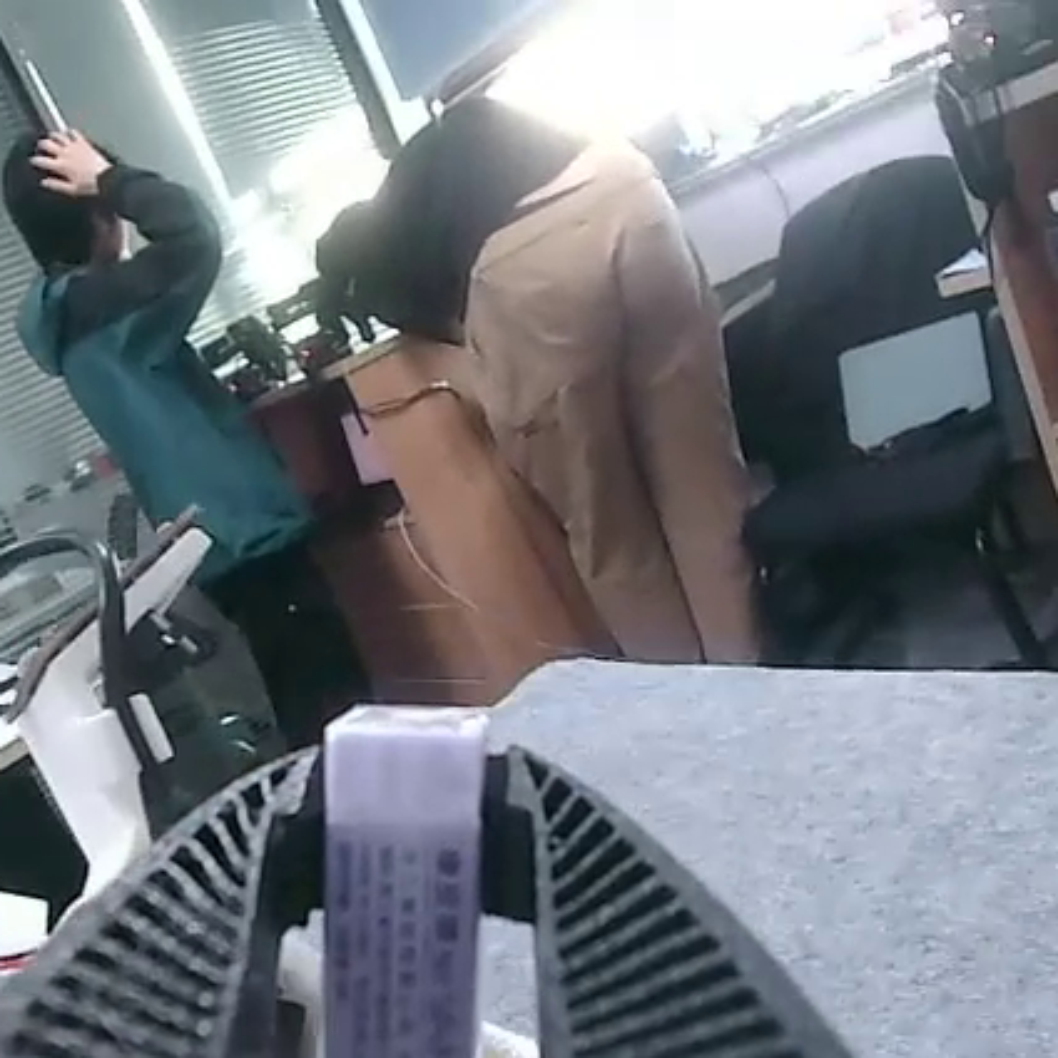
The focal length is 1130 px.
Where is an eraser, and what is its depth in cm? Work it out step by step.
Position in the image: (402, 937)
Opposite edges: (324, 950), (479, 952)
Span in pixels = √((479 − 324)² + (952 − 950)²) = 155 px
True span ≈ 1.7 cm
Distance = focal length × true span ÷ span in pixels = 1130 × 1.7 ÷ 155 = 12.4 cm
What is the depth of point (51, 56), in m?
2.665
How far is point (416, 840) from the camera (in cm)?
12.2
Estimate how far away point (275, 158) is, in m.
2.951
